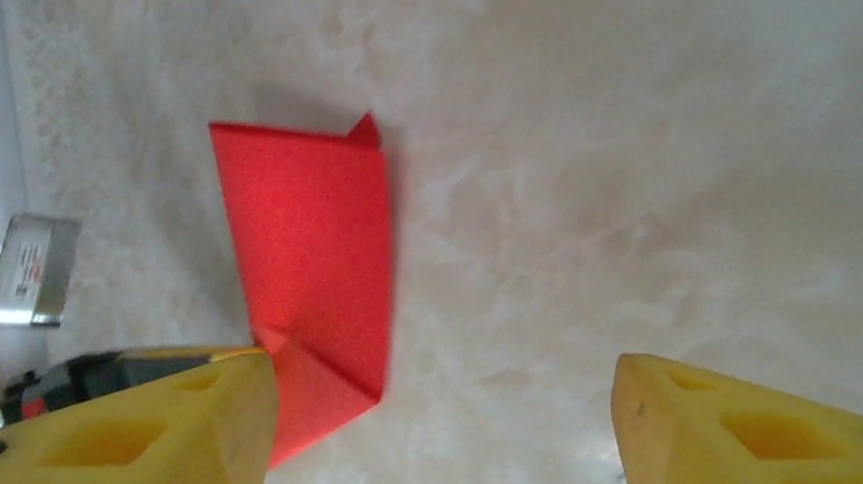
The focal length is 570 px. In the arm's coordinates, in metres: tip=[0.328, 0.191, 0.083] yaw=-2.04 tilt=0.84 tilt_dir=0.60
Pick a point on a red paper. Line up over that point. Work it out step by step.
Red paper: at (306, 195)
Going straight down, the gripper lands at: (639, 288)
Gap right in the image ≈ -0.132 m
Gap up in the image ≈ 0.014 m
Image right, in the arm's axes = (cos(yaw), sin(yaw)) = (cos(-2.04), sin(-2.04)) = (-0.452, -0.892)
Image up, in the arm's axes = (-sin(yaw), cos(yaw)) = (0.892, -0.452)
Move = gap right · image right + gap up · image up = -0.132 · (-0.452, -0.892) + 0.014 · (0.892, -0.452) = (0.072, 0.111) m
Target = tip + move = (0.328, 0.191) + (0.072, 0.111) = (0.400, 0.302) m
Length of the move = √(0.072² + 0.111²) = 0.132 m
Lined up before moving (within 0.02 m)? 0.132 ≥ 0.02, so no
